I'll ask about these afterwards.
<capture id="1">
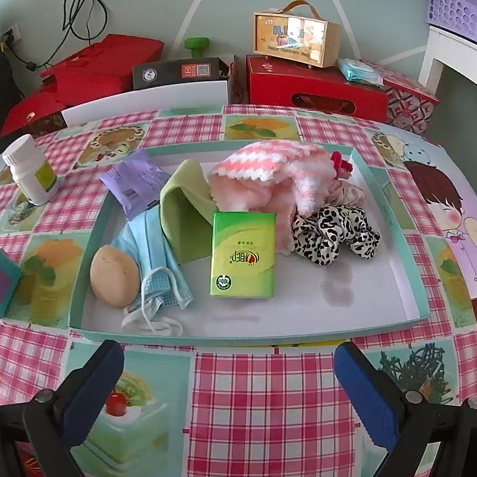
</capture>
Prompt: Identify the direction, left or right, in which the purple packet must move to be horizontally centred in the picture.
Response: right

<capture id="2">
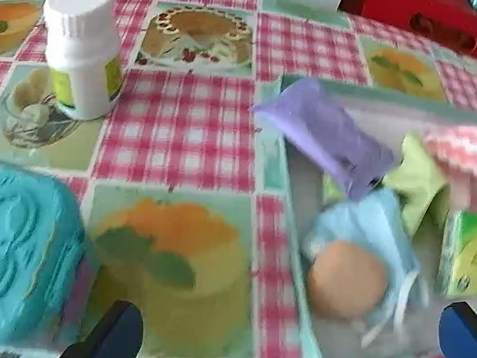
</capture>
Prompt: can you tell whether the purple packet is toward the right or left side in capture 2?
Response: right

